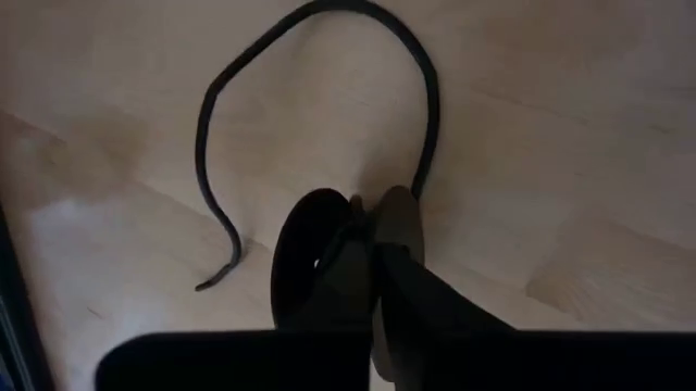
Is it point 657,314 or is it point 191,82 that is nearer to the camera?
point 657,314

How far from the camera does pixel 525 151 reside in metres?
0.123

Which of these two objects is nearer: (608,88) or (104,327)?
(608,88)

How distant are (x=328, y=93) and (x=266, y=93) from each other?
0.030 meters

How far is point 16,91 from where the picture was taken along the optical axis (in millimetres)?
225

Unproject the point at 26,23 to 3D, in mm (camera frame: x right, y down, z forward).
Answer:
(-181, -98, 196)

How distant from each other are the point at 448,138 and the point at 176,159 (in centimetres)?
14.6

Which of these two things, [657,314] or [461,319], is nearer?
[461,319]

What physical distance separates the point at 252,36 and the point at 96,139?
13.7 centimetres

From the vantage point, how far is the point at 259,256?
0.201m

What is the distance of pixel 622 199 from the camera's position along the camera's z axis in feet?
0.382

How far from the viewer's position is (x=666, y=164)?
0.355ft

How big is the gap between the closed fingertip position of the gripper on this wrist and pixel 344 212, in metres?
0.031

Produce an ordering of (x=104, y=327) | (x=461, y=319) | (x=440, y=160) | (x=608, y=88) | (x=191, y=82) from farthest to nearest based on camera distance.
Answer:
(x=104, y=327) > (x=191, y=82) > (x=440, y=160) > (x=608, y=88) > (x=461, y=319)

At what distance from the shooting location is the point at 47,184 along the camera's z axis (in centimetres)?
25.7

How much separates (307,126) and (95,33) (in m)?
0.125

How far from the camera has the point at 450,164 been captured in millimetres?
136

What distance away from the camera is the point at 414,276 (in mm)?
80

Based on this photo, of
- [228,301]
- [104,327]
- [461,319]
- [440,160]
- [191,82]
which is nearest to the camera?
[461,319]

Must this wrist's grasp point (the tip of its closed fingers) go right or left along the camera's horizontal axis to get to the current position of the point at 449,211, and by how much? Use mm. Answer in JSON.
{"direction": "right", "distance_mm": 31}

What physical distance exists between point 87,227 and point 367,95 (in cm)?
24.5

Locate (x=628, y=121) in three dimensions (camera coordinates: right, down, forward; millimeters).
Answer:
(86, -24, 108)

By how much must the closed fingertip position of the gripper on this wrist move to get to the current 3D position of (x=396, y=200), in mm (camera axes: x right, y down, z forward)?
(8, -18, 27)

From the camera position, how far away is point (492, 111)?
123 mm

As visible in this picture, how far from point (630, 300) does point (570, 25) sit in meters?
0.099

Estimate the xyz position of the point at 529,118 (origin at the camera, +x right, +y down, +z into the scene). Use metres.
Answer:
(0.061, -0.027, 0.119)

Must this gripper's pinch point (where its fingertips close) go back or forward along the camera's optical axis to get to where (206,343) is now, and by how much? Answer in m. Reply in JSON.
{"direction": "back", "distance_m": 0.075}
